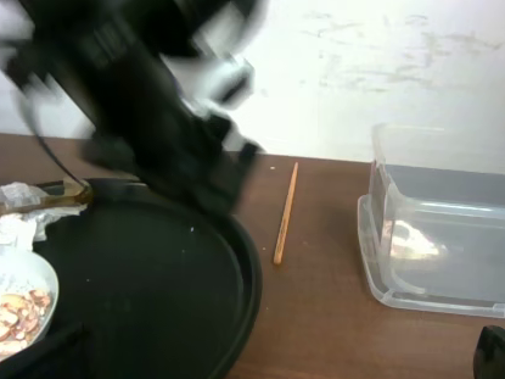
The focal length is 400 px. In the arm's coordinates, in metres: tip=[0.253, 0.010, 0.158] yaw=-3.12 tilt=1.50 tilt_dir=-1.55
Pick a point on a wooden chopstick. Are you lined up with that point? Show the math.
Wooden chopstick: pixel (290, 198)
Where the gripper would land if it went straight down: below the image
Offset right in the image ≈ 0.012 m
Offset up in the image ≈ 0.381 m
Image right, in the arm's axes = (cos(yaw), sin(yaw)) = (cos(-3.12), sin(-3.12)) = (-1.000, -0.022)
Image up, in the arm's axes = (-sin(yaw), cos(yaw)) = (0.022, -1.000)
Move = offset right · image right + offset up · image up = 0.012 · (-1.000, -0.022) + 0.381 · (0.022, -1.000) = (-0.004, -0.381) m
New position = tip + move = (0.253, 0.010) + (-0.004, -0.381) = (0.249, -0.371) m
Length of the move = √((-0.004)² + (-0.381)²) = 0.381 m
Lined up (within 0.02 m)? 0.381 ≥ 0.02, so no
